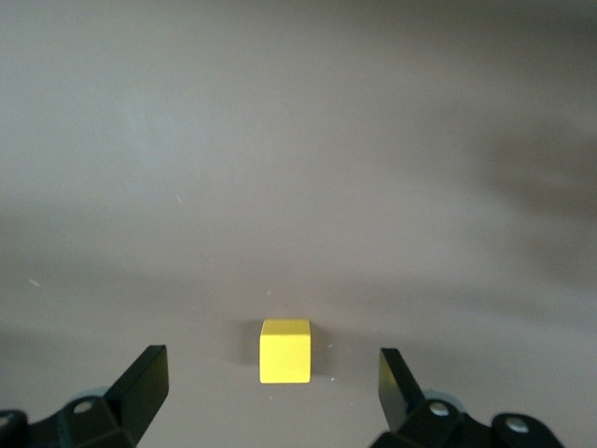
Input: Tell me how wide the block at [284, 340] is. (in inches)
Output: 1.9 in
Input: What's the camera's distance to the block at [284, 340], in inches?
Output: 13.7 in
